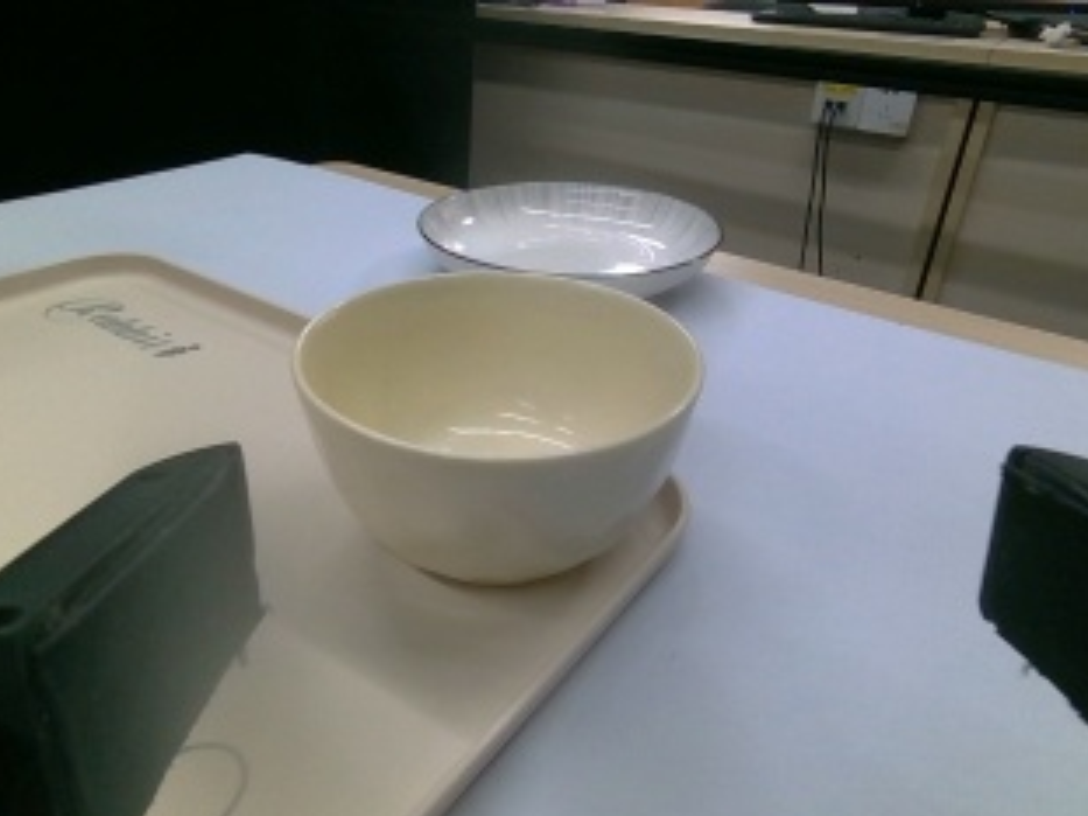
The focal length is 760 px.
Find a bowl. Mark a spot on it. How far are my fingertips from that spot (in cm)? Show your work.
Where the fingertips would meet: at (607, 478), depth ≈ 11.2 cm
Bowl: at (502, 386), depth ≈ 29.2 cm
Forward = object depth - fingertip depth = 29.2 - 11.2 = 18.0 cm
Right of the fingertips ≈ -2.6 cm
Down from the fingertips ≈ -2.2 cm
Total distance = √(forward² + right² + down²) = √(18.0² + (-2.6)² + (-2.2)²) = 18.3 cm
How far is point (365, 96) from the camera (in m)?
1.248
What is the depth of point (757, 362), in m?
0.366
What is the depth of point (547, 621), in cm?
21.9
